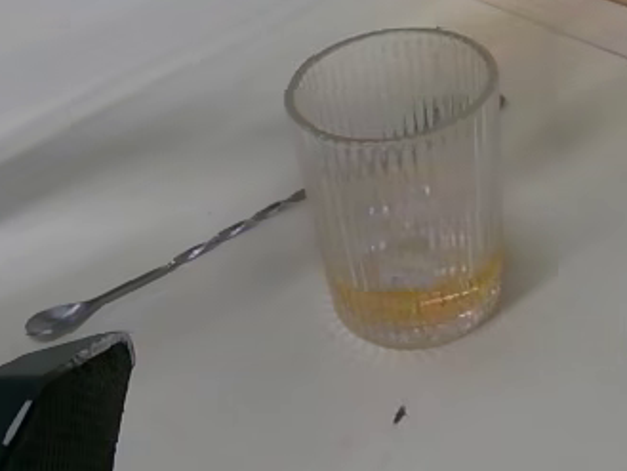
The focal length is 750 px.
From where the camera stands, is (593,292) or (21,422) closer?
(21,422)

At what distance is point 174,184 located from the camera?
37.7cm

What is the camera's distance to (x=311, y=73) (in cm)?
25.5

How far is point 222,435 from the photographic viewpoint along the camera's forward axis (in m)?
0.26

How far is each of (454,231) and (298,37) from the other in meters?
0.26

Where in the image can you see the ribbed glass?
[399,189]

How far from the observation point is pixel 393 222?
24.1cm

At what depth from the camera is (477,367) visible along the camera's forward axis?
0.26 meters

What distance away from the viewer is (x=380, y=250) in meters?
0.25

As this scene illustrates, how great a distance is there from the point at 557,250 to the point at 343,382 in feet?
0.34

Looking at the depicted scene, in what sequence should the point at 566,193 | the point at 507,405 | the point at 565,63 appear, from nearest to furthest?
the point at 507,405, the point at 566,193, the point at 565,63

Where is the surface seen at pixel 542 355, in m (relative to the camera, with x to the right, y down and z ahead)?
(0.080, 0.042, 0.260)

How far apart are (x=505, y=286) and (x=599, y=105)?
0.13m

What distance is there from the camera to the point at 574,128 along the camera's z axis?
0.35 metres

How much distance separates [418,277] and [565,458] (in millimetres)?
75

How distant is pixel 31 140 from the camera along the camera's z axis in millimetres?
433

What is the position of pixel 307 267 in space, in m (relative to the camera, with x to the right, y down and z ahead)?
(-0.002, 0.014, 0.316)

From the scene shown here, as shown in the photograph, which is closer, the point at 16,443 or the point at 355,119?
the point at 16,443
